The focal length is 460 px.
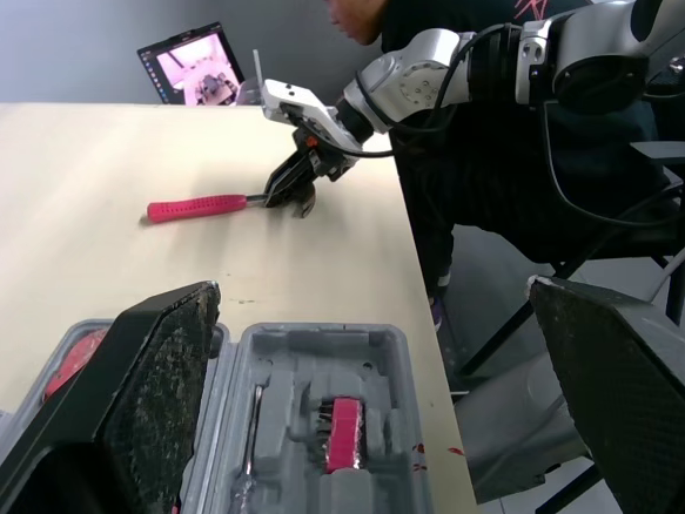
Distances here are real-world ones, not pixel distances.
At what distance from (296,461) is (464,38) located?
1.158 ft

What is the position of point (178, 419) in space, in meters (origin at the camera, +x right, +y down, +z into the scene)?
(-0.027, 0.027, 0.075)

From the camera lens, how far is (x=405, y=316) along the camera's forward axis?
36.9 centimetres

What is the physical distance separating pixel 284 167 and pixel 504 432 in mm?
324

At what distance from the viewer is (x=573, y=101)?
0.35 meters

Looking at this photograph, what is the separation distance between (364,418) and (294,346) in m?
0.07

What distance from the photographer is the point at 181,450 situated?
0.251 ft

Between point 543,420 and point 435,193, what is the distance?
0.59 m

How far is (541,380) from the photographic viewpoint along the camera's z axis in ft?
1.32

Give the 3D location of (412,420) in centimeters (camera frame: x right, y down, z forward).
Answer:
(4.2, 9.8, 27.8)

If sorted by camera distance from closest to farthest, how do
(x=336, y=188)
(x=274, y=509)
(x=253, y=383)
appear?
(x=274, y=509), (x=253, y=383), (x=336, y=188)

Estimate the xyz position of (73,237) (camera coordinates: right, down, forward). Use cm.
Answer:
(-25.9, -1.9, 43.6)

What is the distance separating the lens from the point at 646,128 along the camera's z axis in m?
0.81

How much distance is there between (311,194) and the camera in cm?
47.9

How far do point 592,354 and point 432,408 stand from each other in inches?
9.44

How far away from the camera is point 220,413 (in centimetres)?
27.7

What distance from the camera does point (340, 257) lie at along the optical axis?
0.43 m

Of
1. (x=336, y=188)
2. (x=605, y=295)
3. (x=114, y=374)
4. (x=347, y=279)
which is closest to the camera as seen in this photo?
(x=114, y=374)

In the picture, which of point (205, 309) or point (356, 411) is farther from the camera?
point (356, 411)

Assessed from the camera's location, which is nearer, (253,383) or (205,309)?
(205,309)

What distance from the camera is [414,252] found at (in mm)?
436

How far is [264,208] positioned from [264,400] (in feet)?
0.81
